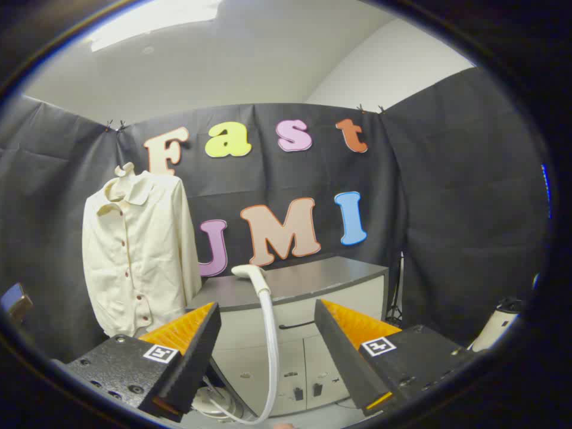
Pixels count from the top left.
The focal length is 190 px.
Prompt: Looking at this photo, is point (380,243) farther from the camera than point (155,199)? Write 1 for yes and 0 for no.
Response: 1

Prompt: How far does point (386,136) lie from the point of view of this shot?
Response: ~98.6 cm

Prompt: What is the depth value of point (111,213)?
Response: ~39.9 cm

